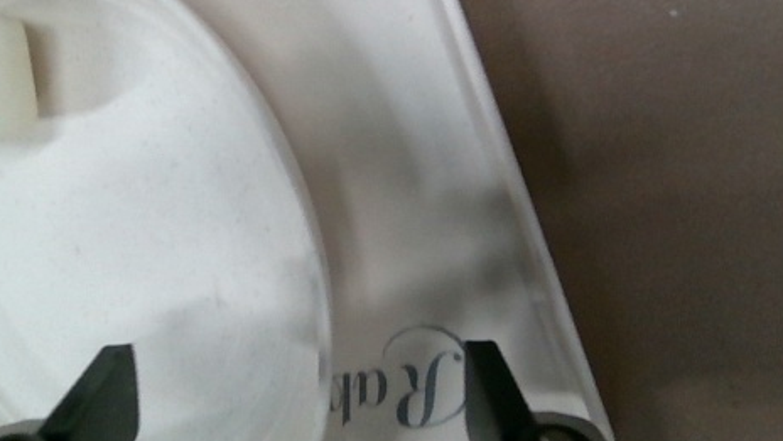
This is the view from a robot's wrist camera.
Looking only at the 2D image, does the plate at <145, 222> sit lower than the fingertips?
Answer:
No.
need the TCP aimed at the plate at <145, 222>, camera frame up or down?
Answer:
The answer is up.
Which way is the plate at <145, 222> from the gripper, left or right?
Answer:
Going by the photo, left.
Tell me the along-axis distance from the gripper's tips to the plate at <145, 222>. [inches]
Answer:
Something like 1.2 inches.
